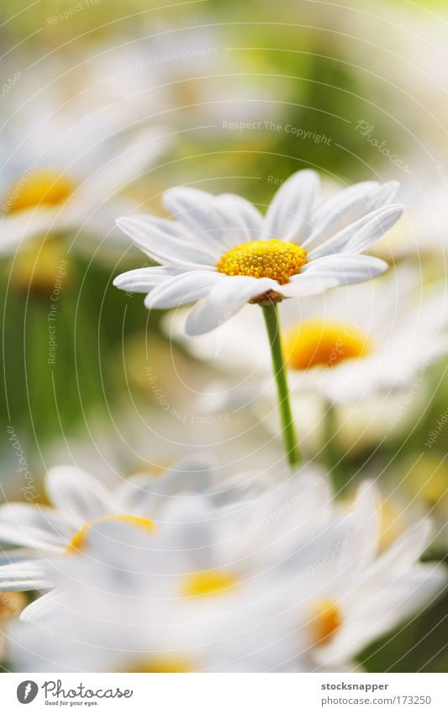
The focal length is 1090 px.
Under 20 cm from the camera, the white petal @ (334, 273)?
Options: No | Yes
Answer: Yes
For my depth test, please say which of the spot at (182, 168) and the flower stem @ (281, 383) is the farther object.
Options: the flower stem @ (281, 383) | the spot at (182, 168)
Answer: the spot at (182, 168)
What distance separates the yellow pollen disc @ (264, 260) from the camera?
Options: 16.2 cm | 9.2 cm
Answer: 16.2 cm
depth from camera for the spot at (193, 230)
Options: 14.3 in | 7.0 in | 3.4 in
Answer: 7.0 in
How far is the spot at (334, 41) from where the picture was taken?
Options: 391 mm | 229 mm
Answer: 229 mm
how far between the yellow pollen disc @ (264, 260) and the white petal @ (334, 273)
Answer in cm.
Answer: 1.5 cm
